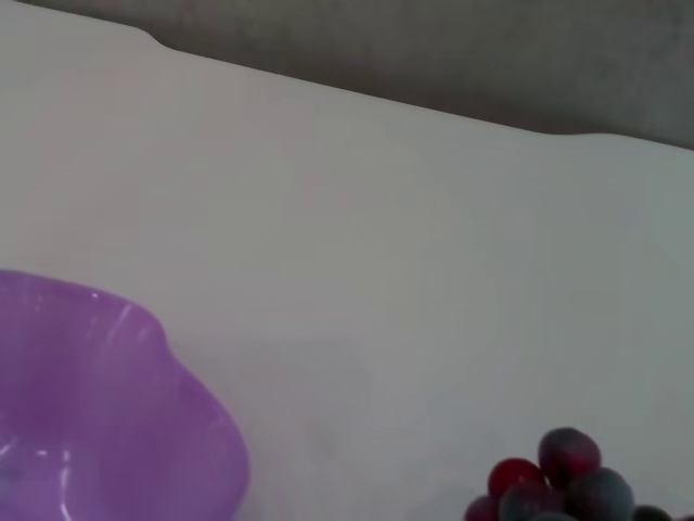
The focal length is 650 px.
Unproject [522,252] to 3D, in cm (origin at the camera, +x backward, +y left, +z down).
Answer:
(-37.0, -9.4, -0.5)

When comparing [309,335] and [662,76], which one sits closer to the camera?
[309,335]

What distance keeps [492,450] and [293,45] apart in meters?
0.370

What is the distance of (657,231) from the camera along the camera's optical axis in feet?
1.290

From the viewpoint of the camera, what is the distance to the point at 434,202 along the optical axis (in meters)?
0.404

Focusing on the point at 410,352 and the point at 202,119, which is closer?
the point at 410,352

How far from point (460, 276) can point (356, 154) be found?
134mm

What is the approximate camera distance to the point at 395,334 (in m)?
0.312

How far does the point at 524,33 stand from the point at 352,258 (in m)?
0.217

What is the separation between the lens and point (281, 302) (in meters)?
0.325

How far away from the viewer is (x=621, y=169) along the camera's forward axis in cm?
44.7

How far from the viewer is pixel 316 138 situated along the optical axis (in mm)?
456

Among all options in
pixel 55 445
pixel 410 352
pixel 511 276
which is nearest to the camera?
pixel 55 445

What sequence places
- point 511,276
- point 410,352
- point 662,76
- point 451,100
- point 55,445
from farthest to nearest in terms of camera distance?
point 451,100
point 662,76
point 511,276
point 410,352
point 55,445

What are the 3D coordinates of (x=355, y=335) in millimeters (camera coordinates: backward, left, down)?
(-310, 0, 35)

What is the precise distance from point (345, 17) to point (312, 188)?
0.521 ft

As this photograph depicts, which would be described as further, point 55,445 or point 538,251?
point 538,251

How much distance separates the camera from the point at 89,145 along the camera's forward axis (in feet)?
1.400

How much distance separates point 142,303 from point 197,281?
29 mm

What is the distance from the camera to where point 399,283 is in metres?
0.342

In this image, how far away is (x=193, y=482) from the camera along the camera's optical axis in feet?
0.672

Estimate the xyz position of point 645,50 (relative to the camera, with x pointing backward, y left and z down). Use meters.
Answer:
(-0.435, -0.191, -0.139)

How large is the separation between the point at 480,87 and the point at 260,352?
0.292 meters
